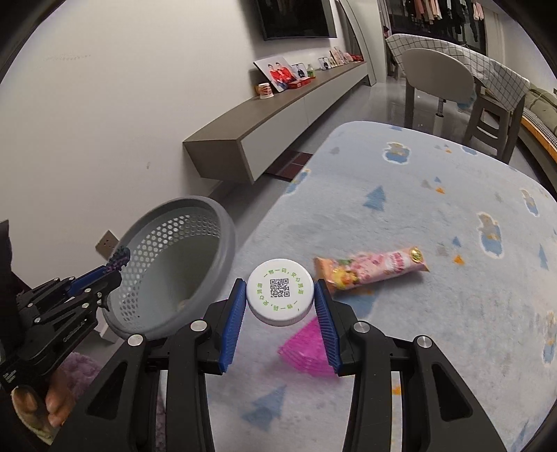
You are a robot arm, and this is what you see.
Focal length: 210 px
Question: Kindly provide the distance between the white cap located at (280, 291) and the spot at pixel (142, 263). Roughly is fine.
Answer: It comes to 15 inches.

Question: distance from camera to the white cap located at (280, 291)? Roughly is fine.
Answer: It's about 4 inches away.

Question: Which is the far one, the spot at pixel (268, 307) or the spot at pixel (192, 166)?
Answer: The spot at pixel (192, 166), it's more distant.

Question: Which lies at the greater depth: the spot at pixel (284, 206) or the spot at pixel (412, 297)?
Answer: Looks like the spot at pixel (284, 206).

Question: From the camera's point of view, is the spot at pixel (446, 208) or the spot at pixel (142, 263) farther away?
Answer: The spot at pixel (142, 263) is farther.

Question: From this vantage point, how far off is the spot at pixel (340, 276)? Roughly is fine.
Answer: It's roughly 8 inches from the lens.

